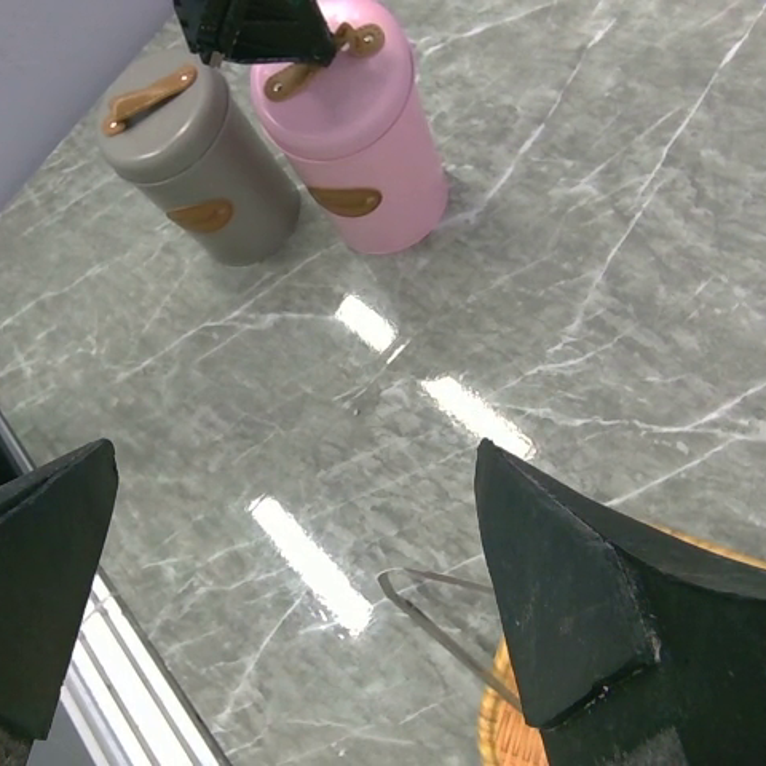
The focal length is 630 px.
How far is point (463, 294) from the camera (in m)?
0.50
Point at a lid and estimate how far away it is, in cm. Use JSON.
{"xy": [179, 99], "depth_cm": 44.7}
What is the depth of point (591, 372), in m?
0.45
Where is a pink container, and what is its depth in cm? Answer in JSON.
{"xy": [353, 134], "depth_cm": 39.6}
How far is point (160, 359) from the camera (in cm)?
59.5
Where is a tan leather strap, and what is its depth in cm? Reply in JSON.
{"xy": [363, 40], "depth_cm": 38.4}
